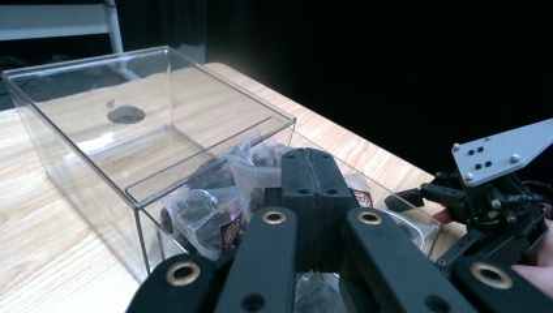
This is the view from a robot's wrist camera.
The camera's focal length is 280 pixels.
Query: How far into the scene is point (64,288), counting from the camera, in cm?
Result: Maybe 21.3 centimeters.
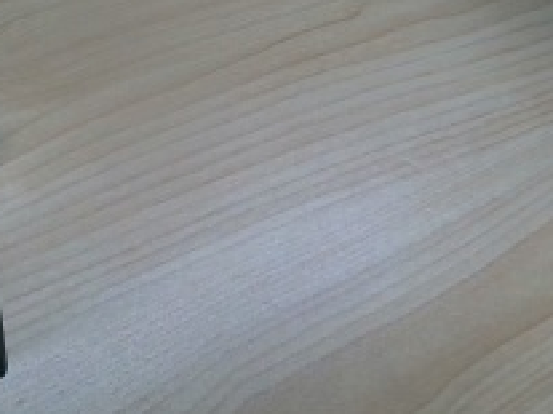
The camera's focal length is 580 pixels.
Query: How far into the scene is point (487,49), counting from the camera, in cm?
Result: Maybe 24.2 centimeters.
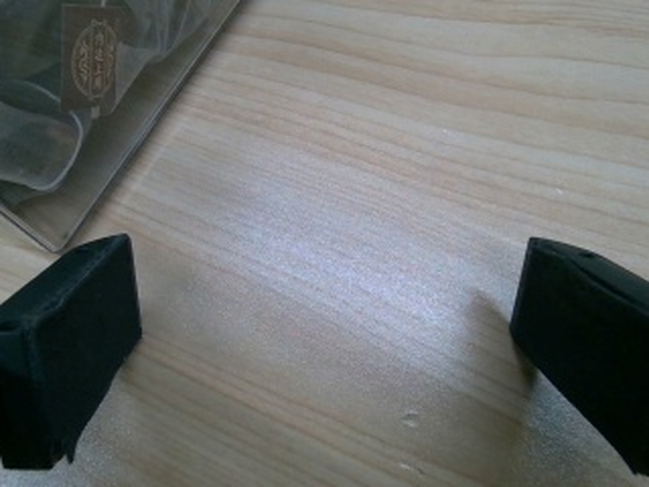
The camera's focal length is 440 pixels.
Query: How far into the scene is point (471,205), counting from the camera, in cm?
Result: Maybe 11.5 centimeters.
